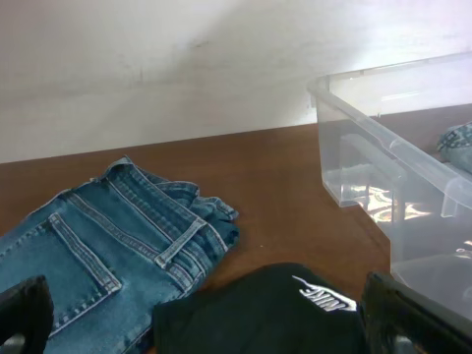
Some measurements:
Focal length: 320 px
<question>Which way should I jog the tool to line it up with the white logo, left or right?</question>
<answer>Right.</answer>
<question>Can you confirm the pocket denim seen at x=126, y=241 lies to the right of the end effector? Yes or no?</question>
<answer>No.</answer>
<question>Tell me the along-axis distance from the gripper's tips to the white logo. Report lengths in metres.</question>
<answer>Around 0.089 meters.</answer>
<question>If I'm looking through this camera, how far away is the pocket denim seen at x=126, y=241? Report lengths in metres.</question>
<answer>Around 0.332 meters.</answer>
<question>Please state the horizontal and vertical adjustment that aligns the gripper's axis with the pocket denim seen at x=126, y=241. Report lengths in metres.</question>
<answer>Left by 0.087 meters, down by 0.133 meters.</answer>
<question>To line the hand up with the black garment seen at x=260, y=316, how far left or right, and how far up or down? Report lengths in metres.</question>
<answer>Right by 0.037 meters, down by 0.119 meters.</answer>
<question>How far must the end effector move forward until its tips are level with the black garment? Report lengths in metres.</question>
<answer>Around 0.092 meters.</answer>
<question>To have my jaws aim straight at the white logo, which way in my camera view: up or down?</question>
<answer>Down.</answer>
